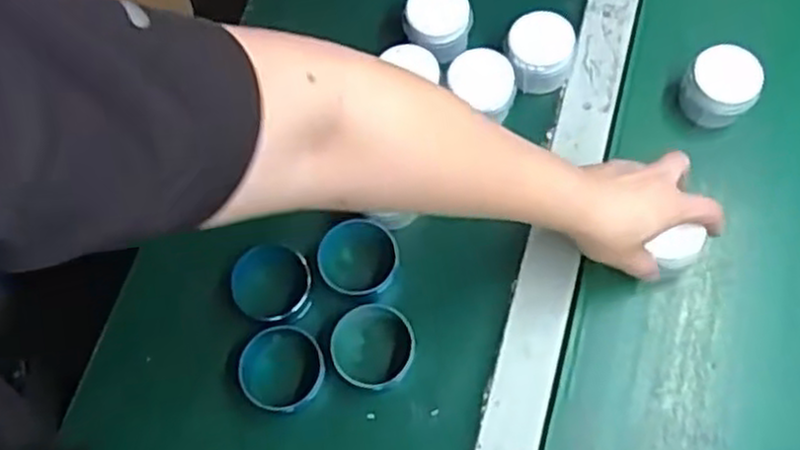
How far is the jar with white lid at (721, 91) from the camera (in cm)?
71.0
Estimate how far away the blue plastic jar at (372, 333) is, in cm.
65.1
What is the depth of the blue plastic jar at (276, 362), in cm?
64.3
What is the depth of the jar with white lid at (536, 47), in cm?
73.6
